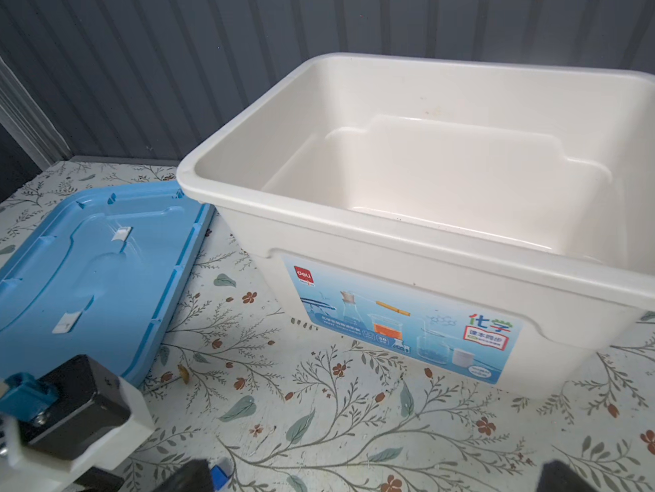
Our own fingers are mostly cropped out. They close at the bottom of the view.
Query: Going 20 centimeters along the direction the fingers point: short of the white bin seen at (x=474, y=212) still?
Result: yes
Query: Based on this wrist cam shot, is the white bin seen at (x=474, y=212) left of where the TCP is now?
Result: no
